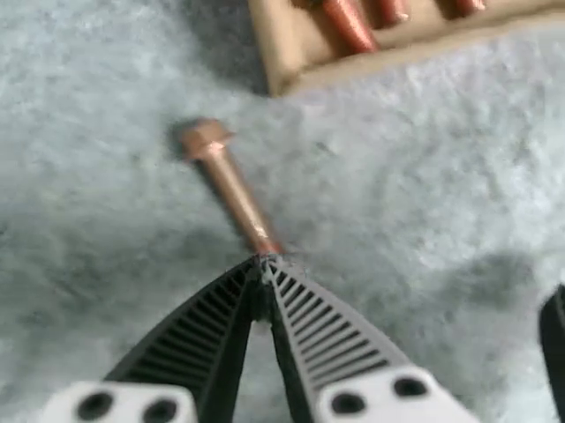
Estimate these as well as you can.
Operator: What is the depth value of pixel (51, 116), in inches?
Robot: It's about 6.0 inches away.
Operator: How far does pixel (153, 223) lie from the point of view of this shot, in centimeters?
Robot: Roughly 15.6 centimeters.
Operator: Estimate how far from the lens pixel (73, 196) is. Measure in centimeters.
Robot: I'd say 15.3 centimeters.
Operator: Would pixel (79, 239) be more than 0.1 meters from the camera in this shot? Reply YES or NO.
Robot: YES
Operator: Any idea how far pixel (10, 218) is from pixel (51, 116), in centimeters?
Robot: That's roughly 4.2 centimeters.
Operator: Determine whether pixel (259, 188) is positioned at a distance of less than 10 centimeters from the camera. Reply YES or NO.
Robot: NO
